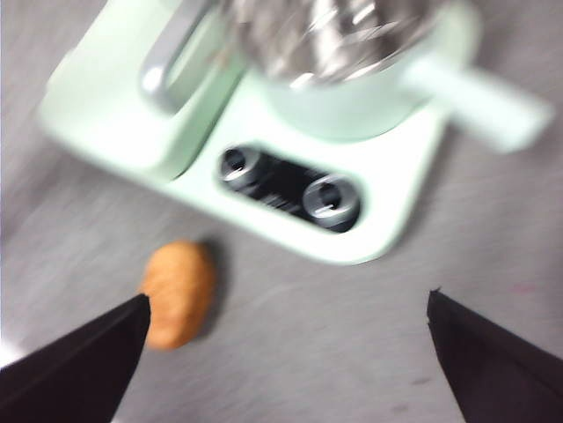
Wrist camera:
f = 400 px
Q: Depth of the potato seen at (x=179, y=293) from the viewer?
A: I'd say 33 centimetres.
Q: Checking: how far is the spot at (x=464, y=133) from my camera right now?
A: Maybe 36 centimetres.
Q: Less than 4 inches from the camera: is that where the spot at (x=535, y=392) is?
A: Yes.
